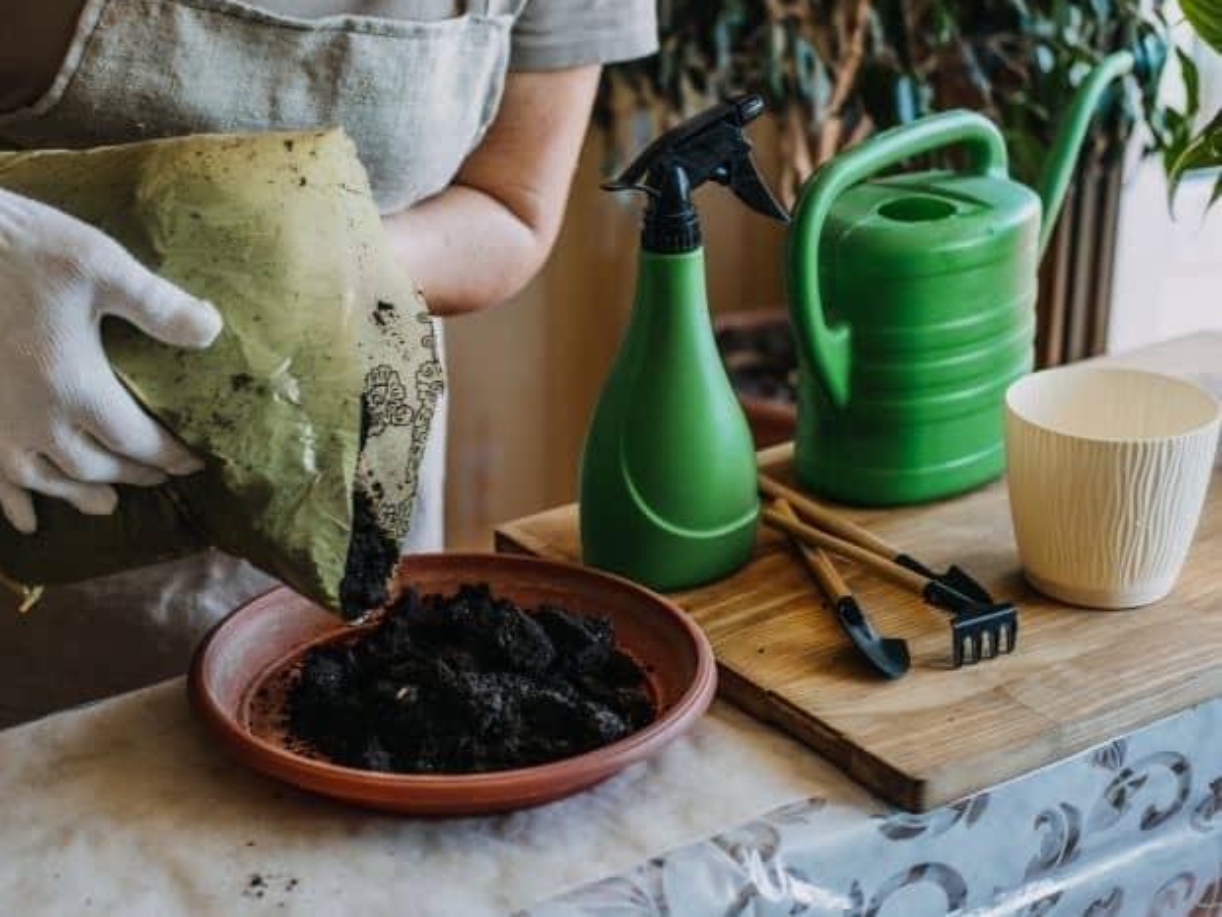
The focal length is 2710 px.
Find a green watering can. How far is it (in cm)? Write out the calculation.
Position in the image: (919, 302)
Edge pixels: (848, 499), (1116, 54)
Size in pixels = √((1116 - 848)² + (499 - 54)²) = 519 px
Actual size ≈ 34.2 cm
Depth = focal length · actual size / size in pixels = 2710 · 34.2 / 519 = 178.6 cm
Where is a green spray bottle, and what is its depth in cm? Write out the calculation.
Position in the image: (675, 379)
Edge pixels: (655, 588), (698, 115)
Size in pixels = √((698 - 655)² + (588 - 115)²) = 475 px
Actual size ≈ 29.2 cm
Depth = focal length · actual size / size in pixels = 2710 · 29.2 / 475 = 166.6 cm
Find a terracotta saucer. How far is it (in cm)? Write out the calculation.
Position in the image: (515, 578)
Edge pixels: (192, 701), (712, 665)
Size in pixels = √((712 - 192)² + (701 - 665)²) = 521 px
Actual size ≈ 29.9 cm
Depth = focal length · actual size / size in pixels = 2710 · 29.9 / 521 = 155.5 cm
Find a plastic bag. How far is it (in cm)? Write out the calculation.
Position in the image: (265, 373)
Edge pixels: (198, 137), (304, 594)
Size in pixels = √((304 - 198)² + (594 - 137)²) = 469 px
Actual size ≈ 24.8 cm
Depth = focal length · actual size / size in pixels = 2710 · 24.8 / 469 = 143.3 cm
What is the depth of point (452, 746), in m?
1.46
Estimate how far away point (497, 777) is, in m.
1.42
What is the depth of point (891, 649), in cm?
158.7
